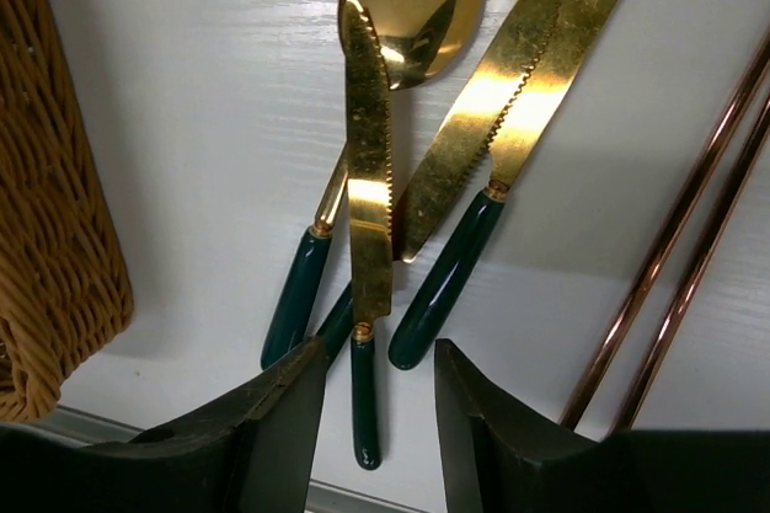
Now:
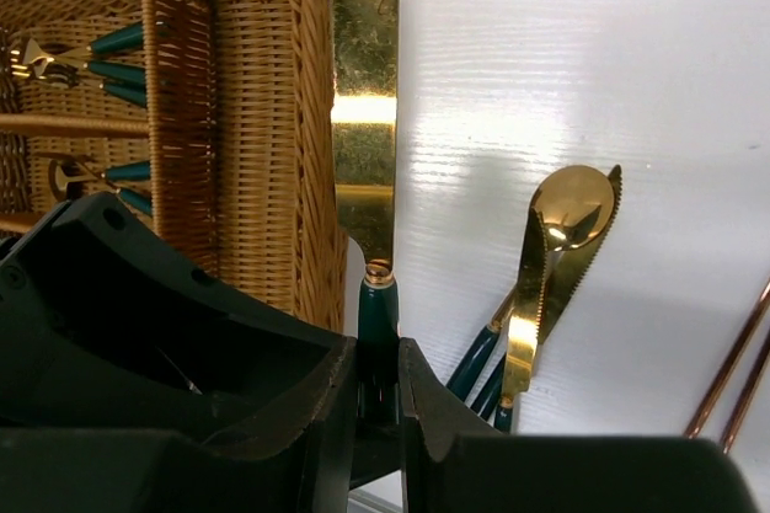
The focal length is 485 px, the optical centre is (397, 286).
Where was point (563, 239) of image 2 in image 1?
[403, 63]
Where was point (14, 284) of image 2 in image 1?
out of view
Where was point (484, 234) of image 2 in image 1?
[280, 74]
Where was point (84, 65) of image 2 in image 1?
out of view
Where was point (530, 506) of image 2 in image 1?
on the gripper
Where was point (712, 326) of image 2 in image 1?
[647, 187]
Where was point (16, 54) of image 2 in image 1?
out of view
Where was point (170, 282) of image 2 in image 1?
out of view
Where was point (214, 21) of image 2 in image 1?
out of view
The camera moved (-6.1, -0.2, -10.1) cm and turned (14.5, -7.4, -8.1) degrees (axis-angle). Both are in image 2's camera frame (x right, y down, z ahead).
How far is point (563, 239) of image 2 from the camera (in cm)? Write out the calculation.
Same point in image 1: (403, 63)
Lens distortion: small
With the camera's turn undone = (403, 63) rotated by (-14.5, 7.4, 8.1) degrees = (485, 204)
Shift in x = 485 − 563 = -78 px
Pixels from centre = 485 − 397 = 88 px
Depth = (focal length × move right − pixels from centre × move ahead) ÷ shift = (485 × (-6.1) − 88 × (-10.1)) ÷ (-78) = (-2958.5 − (-888.8)) ÷ (-78) = -2069.7 ÷ (-78) = 26.5 cm
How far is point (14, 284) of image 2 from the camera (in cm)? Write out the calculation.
Same point in image 1: out of view, so can't triangulate
Depth ≈ 12.3 cm
